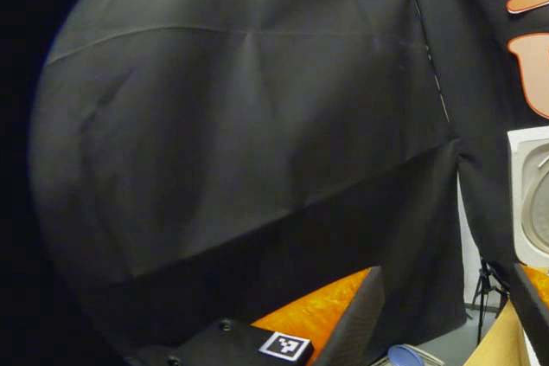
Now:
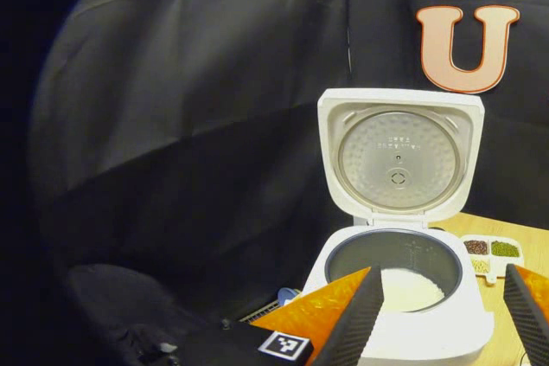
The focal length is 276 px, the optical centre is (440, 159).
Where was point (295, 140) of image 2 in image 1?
[412, 194]
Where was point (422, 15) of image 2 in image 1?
[514, 46]
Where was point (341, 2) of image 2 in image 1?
[420, 43]
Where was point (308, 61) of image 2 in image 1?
[409, 110]
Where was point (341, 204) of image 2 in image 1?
[525, 257]
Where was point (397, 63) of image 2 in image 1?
[494, 103]
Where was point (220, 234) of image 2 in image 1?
hidden
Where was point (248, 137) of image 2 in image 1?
[367, 196]
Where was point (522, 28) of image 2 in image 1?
out of view
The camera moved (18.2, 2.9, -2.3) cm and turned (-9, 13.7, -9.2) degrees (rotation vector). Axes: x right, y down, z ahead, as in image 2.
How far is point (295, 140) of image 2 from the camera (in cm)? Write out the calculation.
Match in image 1: (412, 194)
Lens distortion: too large to triangulate
Depth by eye ≈ 78.4 cm
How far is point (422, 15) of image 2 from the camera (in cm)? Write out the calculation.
Match in image 1: (514, 46)
Lens distortion: too large to triangulate
Depth by eye ≈ 80.3 cm
